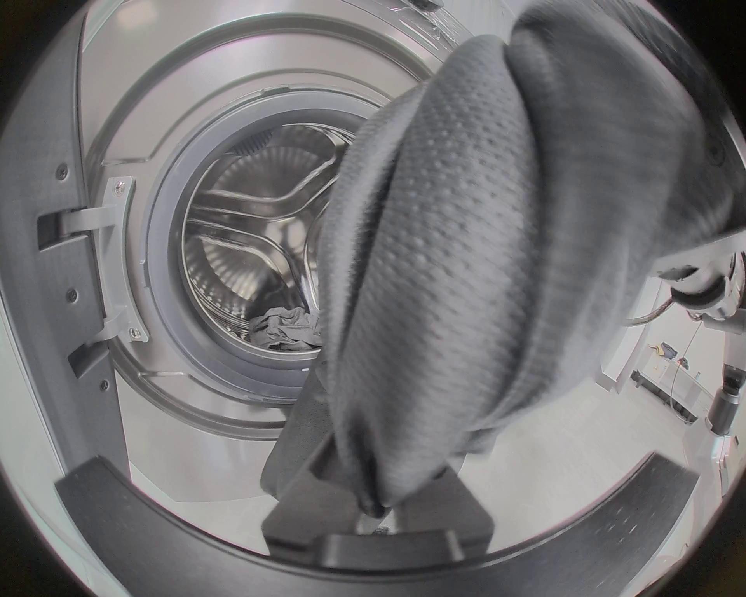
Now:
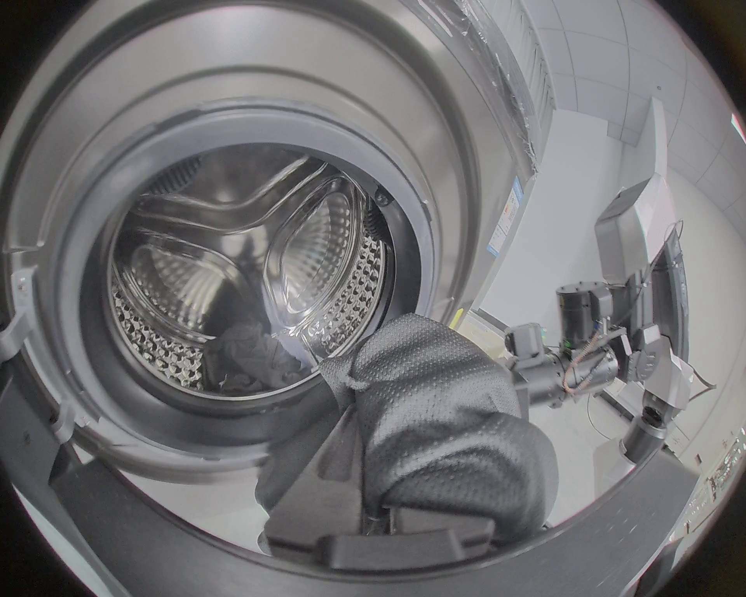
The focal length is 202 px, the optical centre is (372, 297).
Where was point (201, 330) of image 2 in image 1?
[244, 317]
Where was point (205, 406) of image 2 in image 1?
[251, 355]
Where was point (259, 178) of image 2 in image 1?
[297, 176]
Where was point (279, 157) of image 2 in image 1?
[313, 159]
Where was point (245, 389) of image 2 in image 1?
[289, 348]
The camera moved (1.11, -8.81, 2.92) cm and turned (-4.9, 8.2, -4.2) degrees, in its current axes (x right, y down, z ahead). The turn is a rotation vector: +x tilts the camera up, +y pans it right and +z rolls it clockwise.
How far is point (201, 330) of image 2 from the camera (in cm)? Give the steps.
In image 1: (244, 317)
Lens distortion: too large to triangulate
Estimated depth ≈ 35.6 cm
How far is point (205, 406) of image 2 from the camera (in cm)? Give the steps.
In image 1: (251, 355)
Lens distortion: too large to triangulate
Estimated depth ≈ 18.1 cm
